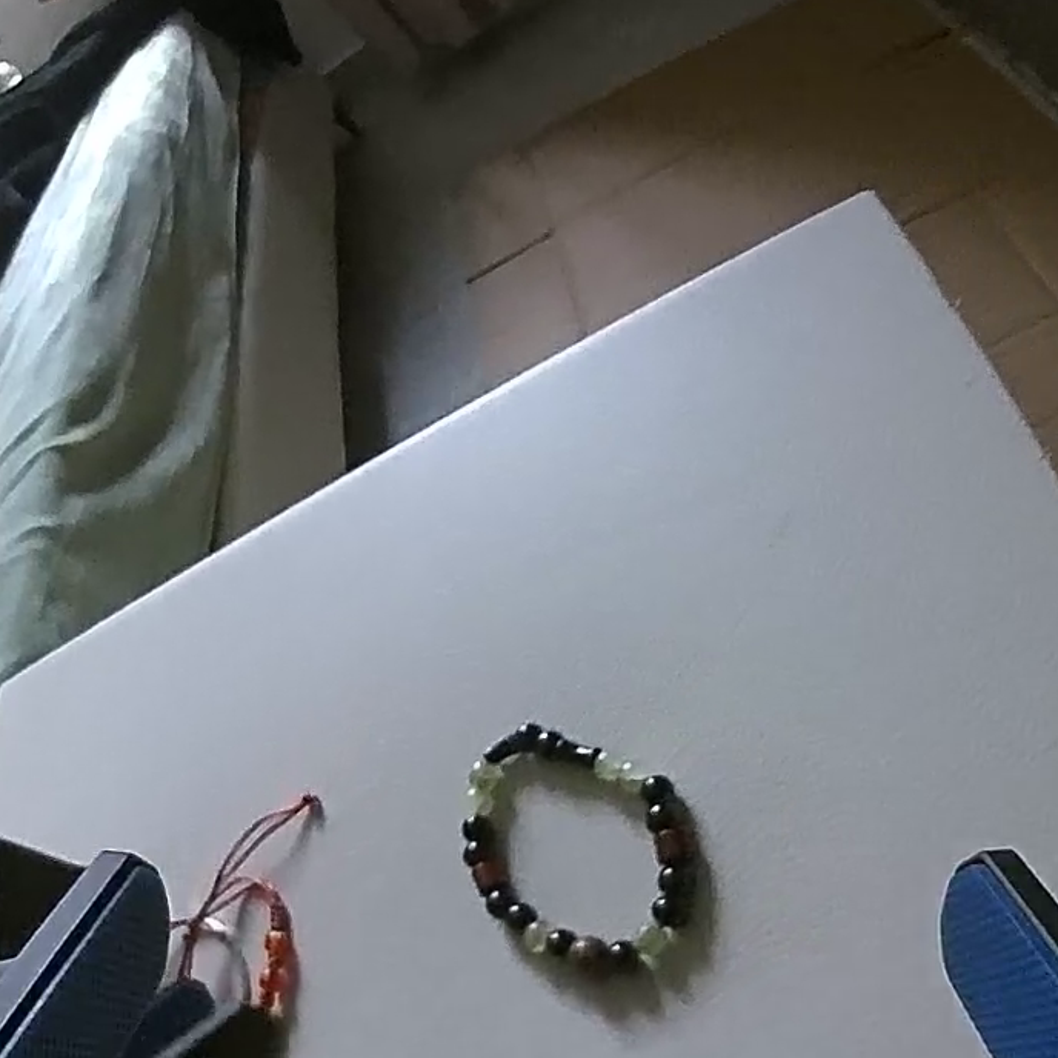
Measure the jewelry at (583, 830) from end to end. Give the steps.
Actual size ≈ 5.0 cm
Edges: (548, 955), (605, 754)
Apparent size = sqrt((605 - 548)^2 + (955 - 754)^2) = 209 px
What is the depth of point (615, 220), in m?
1.018
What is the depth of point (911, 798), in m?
0.185
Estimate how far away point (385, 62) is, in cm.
143.5
